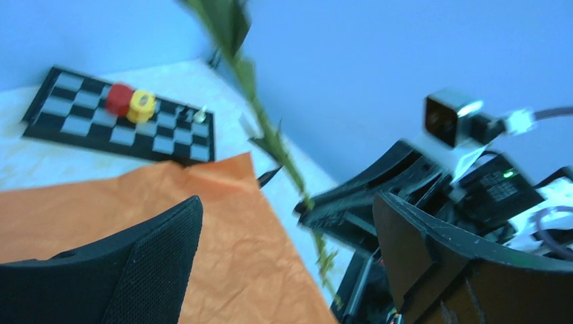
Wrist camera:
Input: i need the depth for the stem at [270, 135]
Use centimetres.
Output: 19.3 cm
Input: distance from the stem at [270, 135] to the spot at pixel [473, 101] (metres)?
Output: 0.175 m
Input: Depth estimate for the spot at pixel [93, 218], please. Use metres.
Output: 0.452 m
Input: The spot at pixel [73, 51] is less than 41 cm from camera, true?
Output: no
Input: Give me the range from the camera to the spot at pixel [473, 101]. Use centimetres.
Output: 24.1 cm
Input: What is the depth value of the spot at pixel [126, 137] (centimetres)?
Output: 53.7 cm
